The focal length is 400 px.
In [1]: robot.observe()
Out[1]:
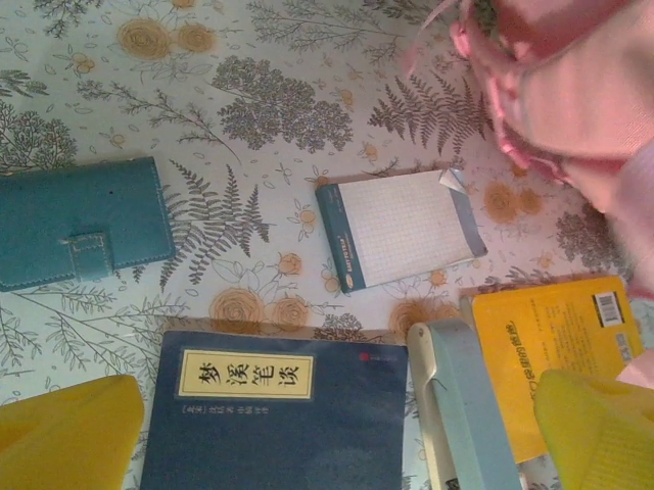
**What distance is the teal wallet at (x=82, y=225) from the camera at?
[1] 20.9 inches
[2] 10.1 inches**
[2]

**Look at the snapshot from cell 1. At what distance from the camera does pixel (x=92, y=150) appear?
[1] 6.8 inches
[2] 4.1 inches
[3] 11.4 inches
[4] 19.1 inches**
[3]

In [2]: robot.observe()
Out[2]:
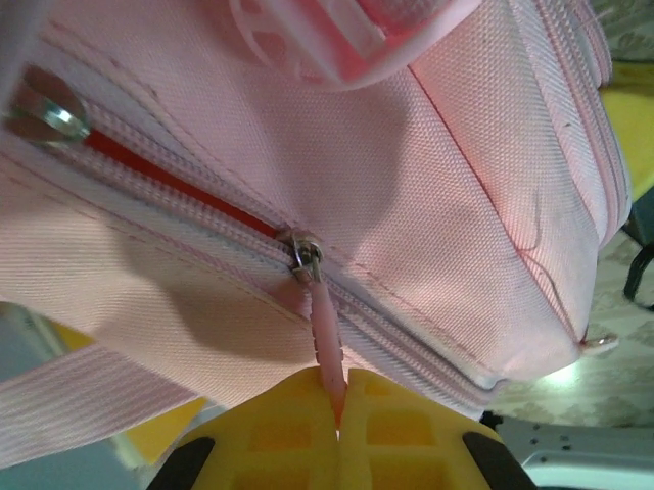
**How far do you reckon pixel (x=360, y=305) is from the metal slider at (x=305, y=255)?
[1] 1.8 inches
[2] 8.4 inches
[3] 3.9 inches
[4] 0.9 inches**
[4]

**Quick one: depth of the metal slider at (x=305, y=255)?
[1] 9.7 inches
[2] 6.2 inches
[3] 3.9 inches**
[3]

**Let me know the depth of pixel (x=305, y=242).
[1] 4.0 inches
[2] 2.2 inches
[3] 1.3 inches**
[1]

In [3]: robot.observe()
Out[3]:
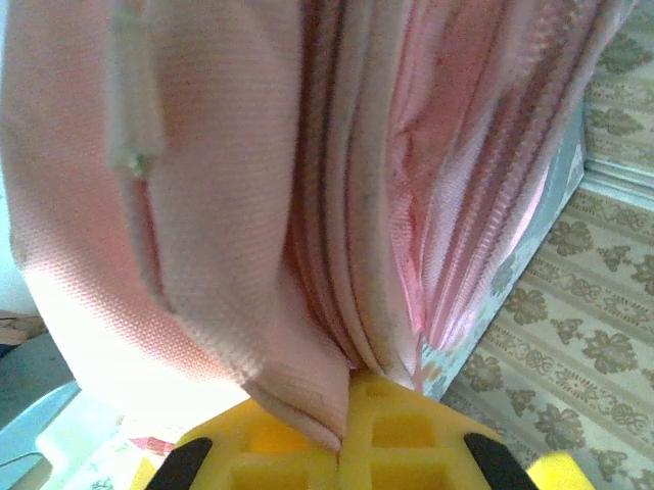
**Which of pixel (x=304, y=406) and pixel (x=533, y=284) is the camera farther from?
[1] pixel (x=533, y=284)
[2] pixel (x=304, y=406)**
[1]

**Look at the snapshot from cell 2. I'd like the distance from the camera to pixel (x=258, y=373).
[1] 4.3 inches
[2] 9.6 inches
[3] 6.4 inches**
[1]

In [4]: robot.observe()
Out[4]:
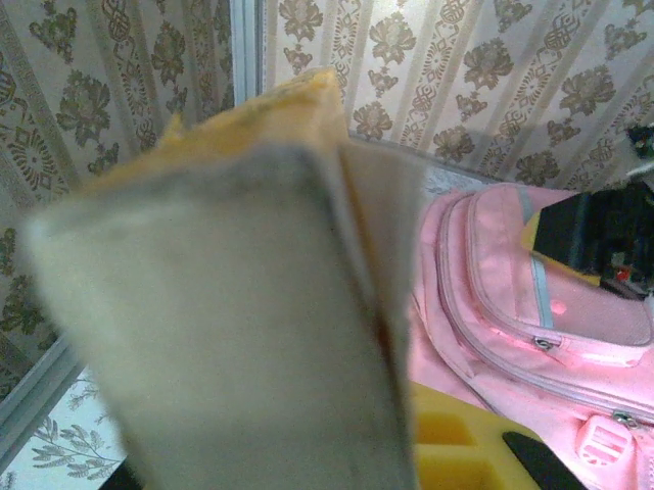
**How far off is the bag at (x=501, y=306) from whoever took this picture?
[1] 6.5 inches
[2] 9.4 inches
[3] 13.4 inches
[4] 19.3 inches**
[3]

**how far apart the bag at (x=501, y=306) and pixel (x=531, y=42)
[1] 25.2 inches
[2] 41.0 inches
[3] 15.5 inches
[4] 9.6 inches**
[3]

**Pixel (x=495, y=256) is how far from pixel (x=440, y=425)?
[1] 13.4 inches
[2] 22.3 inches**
[1]

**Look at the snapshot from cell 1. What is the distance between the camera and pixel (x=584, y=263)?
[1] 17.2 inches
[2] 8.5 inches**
[1]

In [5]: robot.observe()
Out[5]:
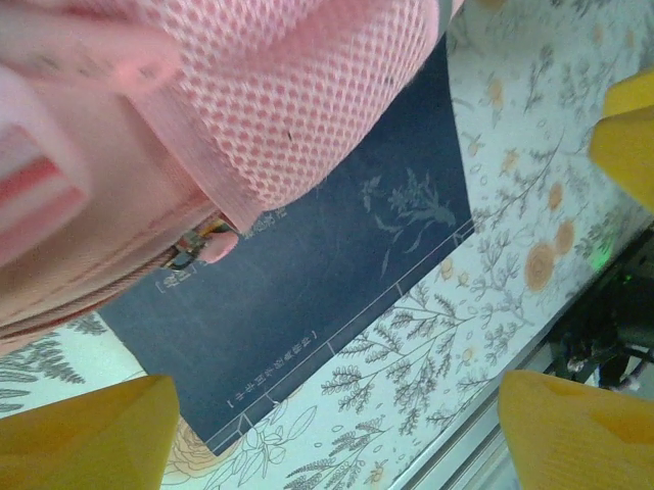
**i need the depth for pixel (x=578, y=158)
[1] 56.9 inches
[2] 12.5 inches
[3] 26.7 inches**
[2]

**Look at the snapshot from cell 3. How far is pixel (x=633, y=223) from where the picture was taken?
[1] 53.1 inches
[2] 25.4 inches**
[2]

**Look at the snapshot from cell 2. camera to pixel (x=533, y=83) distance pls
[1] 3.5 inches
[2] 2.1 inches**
[1]

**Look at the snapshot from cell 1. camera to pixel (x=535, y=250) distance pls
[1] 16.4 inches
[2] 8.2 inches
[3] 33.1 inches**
[1]

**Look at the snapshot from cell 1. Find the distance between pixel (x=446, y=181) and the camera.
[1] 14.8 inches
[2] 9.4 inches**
[1]

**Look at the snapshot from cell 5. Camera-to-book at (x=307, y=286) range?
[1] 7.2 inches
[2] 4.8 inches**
[1]

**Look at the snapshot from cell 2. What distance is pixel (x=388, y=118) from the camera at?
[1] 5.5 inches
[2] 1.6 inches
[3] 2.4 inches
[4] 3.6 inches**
[4]

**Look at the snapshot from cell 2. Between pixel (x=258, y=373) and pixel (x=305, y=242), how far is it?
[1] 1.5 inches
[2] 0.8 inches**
[1]

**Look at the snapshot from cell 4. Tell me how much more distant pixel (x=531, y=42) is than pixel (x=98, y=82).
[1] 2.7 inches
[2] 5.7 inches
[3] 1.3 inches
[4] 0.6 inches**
[2]

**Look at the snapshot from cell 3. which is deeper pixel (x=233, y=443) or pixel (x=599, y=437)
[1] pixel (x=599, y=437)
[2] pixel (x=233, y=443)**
[1]

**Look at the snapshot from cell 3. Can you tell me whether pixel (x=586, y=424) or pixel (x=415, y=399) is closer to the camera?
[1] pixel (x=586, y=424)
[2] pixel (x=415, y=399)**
[2]

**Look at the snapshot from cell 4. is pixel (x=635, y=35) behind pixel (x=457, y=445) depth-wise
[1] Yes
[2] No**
[1]

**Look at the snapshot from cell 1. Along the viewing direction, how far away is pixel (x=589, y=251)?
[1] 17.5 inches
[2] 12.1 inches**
[1]

